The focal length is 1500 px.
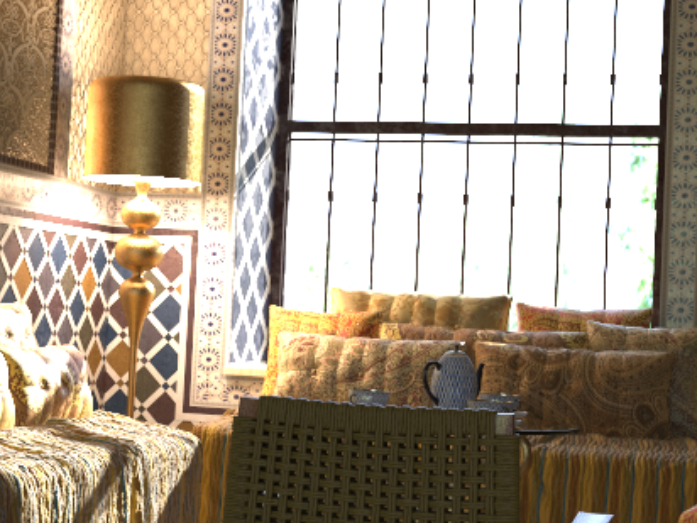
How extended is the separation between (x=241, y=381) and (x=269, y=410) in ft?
22.2

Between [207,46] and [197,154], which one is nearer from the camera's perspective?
[197,154]

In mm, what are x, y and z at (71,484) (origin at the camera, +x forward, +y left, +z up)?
(6444, 1197, -965)

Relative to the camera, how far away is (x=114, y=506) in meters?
6.90

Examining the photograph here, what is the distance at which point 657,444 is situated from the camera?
8447 millimetres

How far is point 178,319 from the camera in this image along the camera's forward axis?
1011cm

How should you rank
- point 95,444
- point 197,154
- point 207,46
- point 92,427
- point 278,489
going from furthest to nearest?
point 207,46 > point 197,154 > point 92,427 > point 95,444 > point 278,489

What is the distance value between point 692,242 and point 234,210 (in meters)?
2.99

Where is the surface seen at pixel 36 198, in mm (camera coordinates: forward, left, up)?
(9029, 1897, 380)

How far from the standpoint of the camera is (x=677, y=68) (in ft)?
30.9

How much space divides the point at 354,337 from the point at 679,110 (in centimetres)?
247

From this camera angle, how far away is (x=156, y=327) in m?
10.1

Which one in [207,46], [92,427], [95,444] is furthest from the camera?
[207,46]

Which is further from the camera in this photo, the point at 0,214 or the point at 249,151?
the point at 249,151

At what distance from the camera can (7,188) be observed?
866 centimetres

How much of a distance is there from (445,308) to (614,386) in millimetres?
1268

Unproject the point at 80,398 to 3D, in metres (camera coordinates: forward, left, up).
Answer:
(7.80, 1.41, -0.72)

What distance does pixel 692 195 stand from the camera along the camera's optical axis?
936 centimetres

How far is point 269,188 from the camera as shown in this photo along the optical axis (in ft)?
35.6

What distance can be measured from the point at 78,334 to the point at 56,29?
78.2 inches

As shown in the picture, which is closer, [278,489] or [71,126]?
[278,489]

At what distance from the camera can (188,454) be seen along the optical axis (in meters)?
7.89

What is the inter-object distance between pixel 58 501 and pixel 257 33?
494cm
